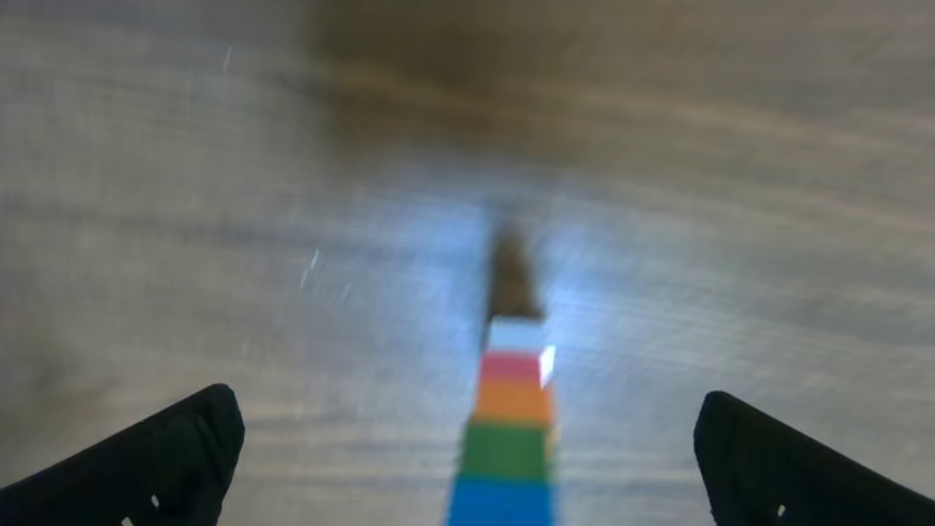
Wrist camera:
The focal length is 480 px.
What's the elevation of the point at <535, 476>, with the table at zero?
Its height is 9.7 cm.
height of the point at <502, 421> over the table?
It's 7.4 cm up.
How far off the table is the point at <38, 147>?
Its height is 0.0 cm.
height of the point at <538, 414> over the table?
It's 7.0 cm up.
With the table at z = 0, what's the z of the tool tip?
The tips are 11.5 cm up.
